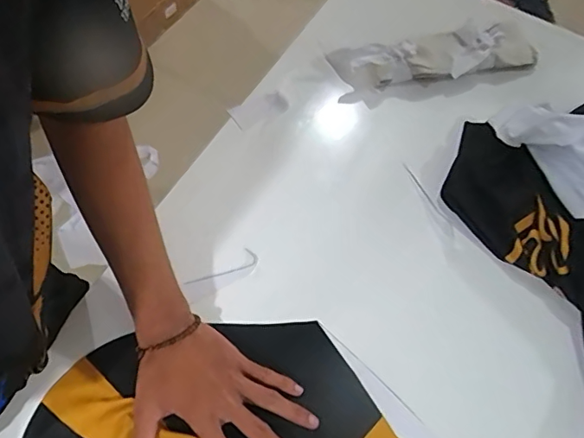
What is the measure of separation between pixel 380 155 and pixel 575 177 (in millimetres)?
215

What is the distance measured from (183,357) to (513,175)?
433 millimetres

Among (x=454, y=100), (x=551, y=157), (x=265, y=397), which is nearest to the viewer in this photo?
(x=265, y=397)

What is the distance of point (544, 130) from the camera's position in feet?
1.991

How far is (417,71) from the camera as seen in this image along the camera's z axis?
26.60 inches

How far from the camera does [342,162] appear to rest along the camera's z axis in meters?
0.655

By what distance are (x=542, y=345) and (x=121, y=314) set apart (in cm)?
43.1

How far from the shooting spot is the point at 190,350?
0.452m

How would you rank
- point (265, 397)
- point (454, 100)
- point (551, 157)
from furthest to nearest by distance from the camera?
1. point (454, 100)
2. point (551, 157)
3. point (265, 397)

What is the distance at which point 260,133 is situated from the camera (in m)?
0.645

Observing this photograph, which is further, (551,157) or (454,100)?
(454,100)

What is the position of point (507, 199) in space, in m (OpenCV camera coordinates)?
(0.244, -0.022, 0.593)

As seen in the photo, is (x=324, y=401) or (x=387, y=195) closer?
(x=324, y=401)

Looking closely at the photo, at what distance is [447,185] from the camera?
24.43 inches

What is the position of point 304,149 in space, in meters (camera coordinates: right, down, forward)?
(0.015, -0.094, 0.656)

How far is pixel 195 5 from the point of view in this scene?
196.0 cm

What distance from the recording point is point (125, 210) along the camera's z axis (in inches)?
17.03

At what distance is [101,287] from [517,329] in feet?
1.434

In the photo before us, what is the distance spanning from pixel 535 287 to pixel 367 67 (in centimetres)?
33.8

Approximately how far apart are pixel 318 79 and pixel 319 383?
15.67 inches

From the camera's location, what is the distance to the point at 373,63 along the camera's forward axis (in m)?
0.662

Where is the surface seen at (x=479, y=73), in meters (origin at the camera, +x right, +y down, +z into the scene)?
(0.251, -0.199, 0.694)
